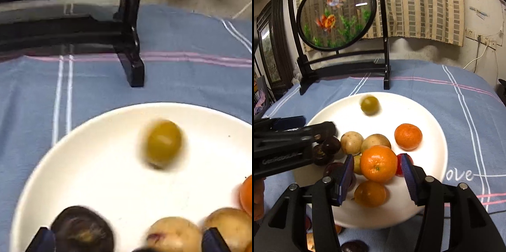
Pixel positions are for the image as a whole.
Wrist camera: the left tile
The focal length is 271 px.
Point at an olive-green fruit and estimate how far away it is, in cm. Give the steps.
Pixel: (163, 144)
Edge pixels: (158, 169), (169, 120)
Size in pixels = sqrt((169 - 158)^2 + (169 - 120)^2) = 50 px
Real size ≈ 4.0 cm
Distance = focal length * real size / size in pixels = 271 * 4.0 / 50 = 21.7 cm
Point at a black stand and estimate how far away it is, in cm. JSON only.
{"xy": [4, 27], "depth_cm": 29.3}
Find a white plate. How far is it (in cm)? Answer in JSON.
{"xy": [214, 128], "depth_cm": 24.8}
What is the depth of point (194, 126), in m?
0.249
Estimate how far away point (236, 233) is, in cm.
16.9
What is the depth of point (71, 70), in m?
0.337
